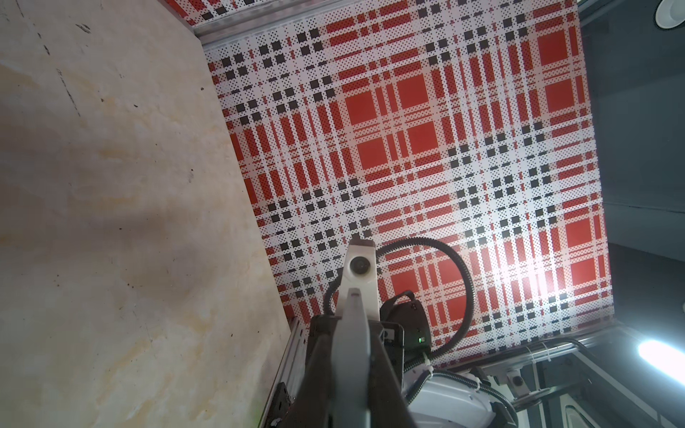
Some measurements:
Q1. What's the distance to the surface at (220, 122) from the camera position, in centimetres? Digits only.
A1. 54.5

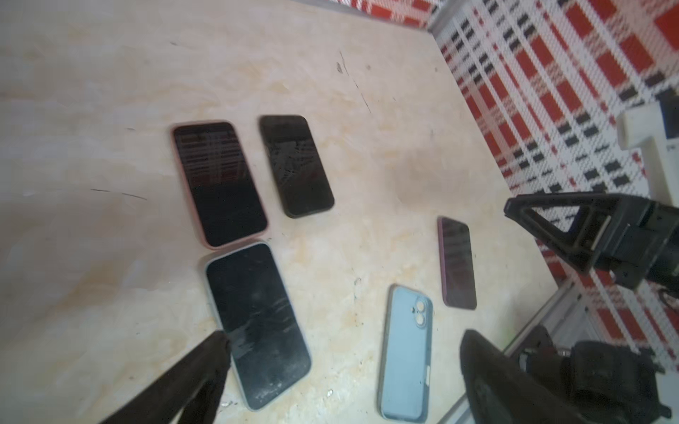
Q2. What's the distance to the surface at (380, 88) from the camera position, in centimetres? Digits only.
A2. 49.6

